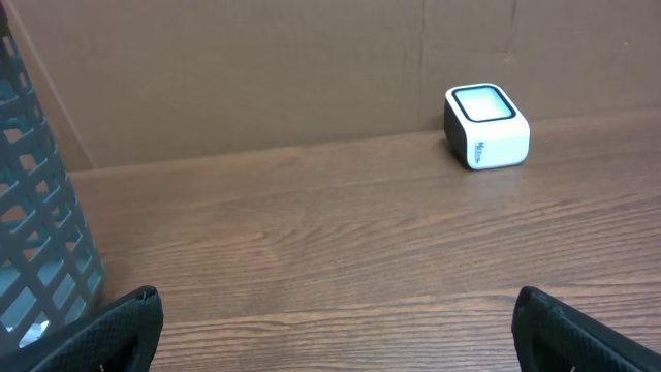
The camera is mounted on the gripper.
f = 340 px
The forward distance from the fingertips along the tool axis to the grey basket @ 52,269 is 5.1 in.
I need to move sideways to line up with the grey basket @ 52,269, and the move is 8.5 in to the left.
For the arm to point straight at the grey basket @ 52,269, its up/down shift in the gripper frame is 3.8 in down.
